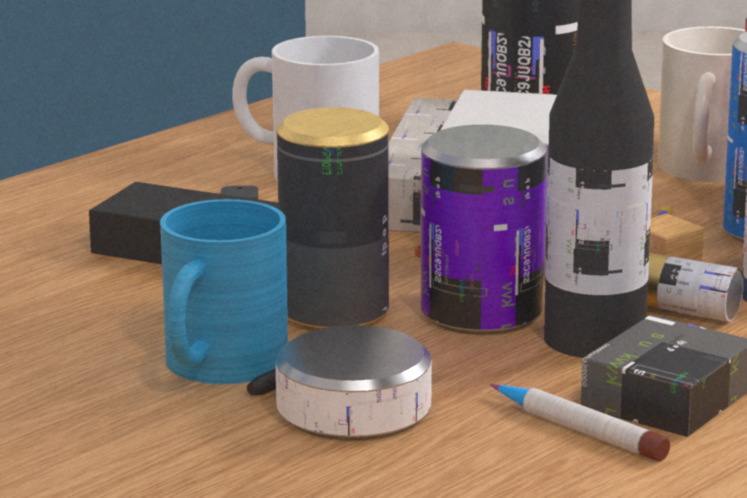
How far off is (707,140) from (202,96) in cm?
185.5

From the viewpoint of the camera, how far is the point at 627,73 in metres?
1.308

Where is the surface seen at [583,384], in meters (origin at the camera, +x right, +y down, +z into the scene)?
(0.116, 0.075, 1.284)

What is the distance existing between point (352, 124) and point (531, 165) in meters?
0.108

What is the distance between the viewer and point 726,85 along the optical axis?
1.620 metres

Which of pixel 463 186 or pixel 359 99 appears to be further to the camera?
pixel 359 99

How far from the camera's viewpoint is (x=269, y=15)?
3.451 metres

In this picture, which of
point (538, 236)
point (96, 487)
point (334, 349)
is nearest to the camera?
point (96, 487)

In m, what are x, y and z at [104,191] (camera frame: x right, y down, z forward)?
(-0.188, -0.040, 1.632)

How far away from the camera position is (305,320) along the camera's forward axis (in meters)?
1.391

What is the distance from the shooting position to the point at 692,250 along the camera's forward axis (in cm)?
146.5

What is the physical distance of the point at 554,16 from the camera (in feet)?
5.394

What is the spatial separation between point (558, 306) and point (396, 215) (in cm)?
22.3

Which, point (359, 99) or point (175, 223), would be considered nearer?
point (175, 223)

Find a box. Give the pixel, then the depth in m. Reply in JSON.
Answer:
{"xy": [666, 375], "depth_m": 1.256}

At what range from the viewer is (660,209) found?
1.592m

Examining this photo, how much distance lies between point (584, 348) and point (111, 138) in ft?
6.550

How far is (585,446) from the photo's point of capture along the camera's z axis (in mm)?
1245

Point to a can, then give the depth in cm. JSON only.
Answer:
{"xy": [353, 382], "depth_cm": 123.9}
